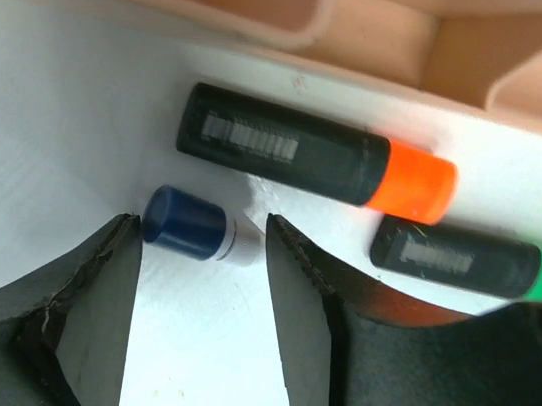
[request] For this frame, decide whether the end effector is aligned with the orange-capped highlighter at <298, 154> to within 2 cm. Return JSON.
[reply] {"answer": false}
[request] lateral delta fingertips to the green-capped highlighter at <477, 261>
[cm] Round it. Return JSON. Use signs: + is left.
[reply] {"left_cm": -11}
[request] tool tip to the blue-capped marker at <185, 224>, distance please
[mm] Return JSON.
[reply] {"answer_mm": 13}
